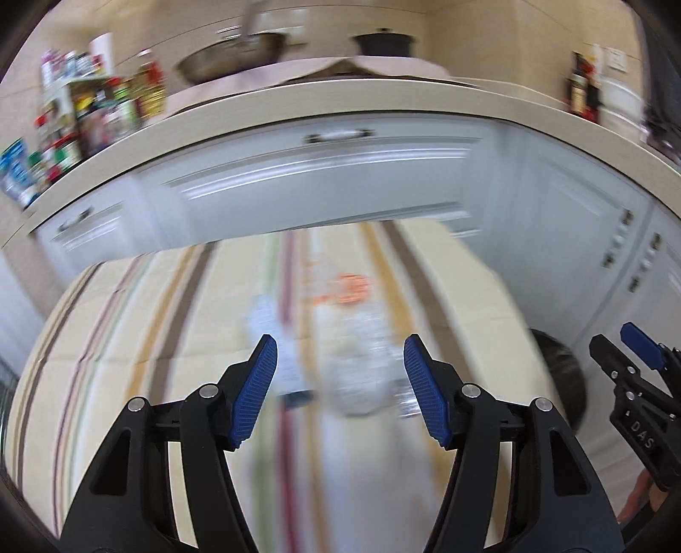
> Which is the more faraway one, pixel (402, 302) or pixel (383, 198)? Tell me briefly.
It would be pixel (383, 198).
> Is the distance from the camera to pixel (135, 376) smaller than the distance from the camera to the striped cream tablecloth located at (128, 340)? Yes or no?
Yes
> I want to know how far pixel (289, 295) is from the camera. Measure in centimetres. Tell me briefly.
The depth is 28.9 centimeters.
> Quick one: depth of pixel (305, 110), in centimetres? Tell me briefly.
The depth is 36.6 centimeters.
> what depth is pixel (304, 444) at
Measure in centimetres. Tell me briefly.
16.5 centimeters.
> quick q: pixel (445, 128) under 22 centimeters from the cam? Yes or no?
No
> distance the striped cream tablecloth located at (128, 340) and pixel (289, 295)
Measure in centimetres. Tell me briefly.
Straight line: 22.4 centimeters.
